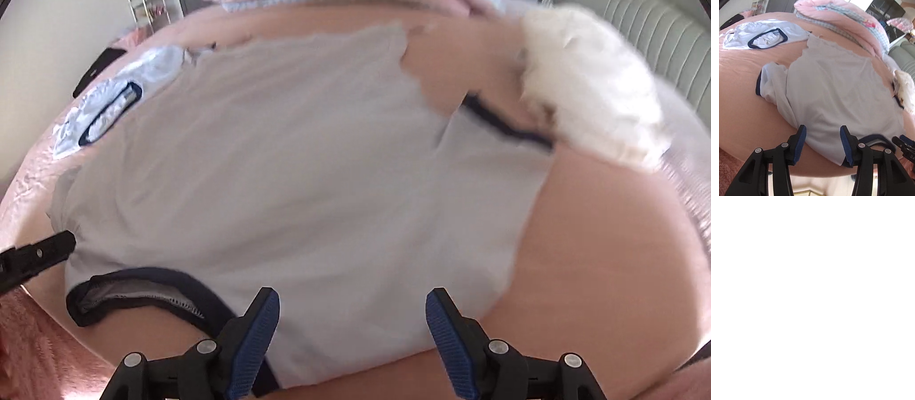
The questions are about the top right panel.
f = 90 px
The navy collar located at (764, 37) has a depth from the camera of 8.9 inches.
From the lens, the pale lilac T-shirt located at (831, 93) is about 7.0 inches away.
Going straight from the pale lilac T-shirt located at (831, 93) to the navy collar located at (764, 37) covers 11.5 inches.
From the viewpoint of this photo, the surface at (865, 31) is 20.8 inches away.
